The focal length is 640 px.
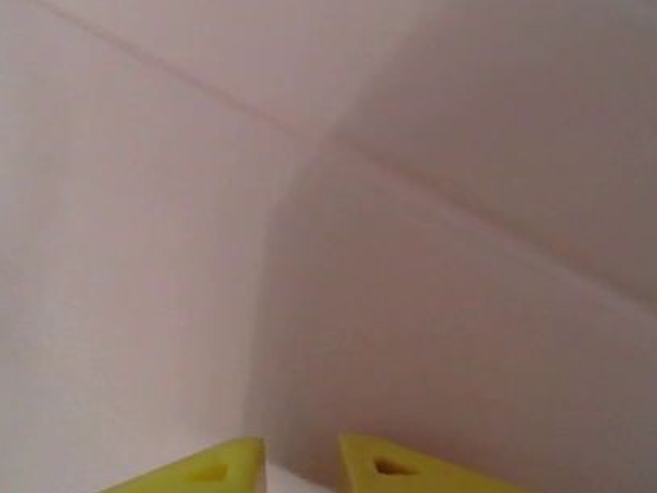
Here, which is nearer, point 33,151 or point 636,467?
point 636,467

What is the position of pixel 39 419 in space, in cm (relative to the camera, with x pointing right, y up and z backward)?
(-5.5, -3.3, -11.9)

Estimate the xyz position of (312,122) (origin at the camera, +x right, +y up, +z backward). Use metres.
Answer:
(-0.002, 0.018, -0.092)

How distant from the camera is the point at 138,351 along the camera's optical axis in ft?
0.36

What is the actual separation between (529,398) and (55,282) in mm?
82

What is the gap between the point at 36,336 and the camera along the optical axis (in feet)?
0.38

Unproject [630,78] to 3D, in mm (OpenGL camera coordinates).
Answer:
(36, 20, -78)

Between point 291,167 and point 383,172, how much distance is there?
14 millimetres

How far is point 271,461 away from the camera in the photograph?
10.3 centimetres

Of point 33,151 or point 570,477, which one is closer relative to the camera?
point 570,477

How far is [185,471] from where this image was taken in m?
0.08

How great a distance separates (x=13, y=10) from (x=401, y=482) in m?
0.10

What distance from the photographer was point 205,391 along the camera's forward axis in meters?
0.10

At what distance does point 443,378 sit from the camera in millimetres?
91

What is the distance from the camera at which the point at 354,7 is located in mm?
88

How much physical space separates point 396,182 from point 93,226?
0.177 feet

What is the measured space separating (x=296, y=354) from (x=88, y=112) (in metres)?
0.05

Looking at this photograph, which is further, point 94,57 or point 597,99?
point 94,57

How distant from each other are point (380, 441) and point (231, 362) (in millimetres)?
28

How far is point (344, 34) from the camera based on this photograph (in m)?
0.09

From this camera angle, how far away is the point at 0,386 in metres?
0.12
